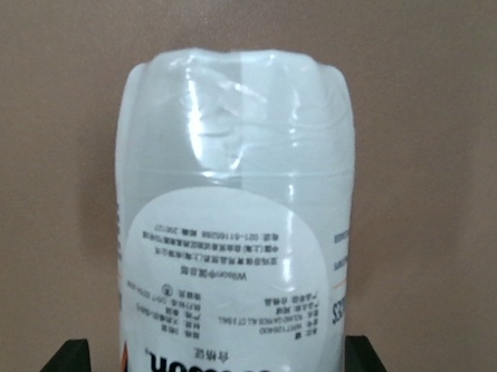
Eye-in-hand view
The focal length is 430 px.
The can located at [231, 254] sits 2.7 in from the gripper's fingertips.
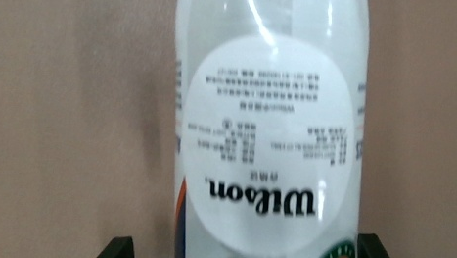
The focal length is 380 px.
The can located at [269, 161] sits 2.5 in from the gripper's fingertips.
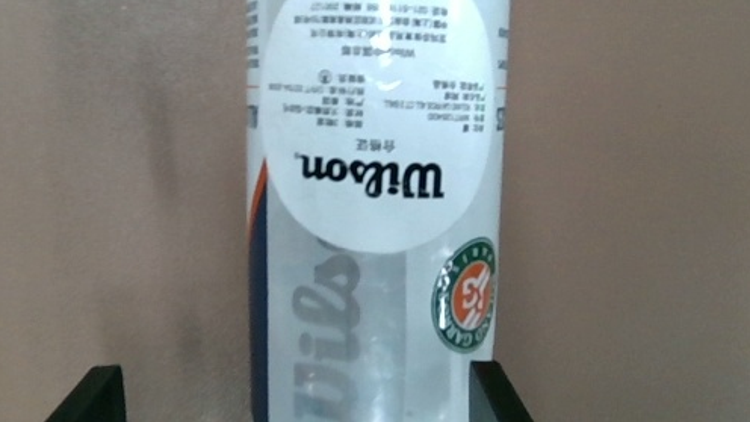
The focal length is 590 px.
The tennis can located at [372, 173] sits 2.5 in from the gripper's fingertips.
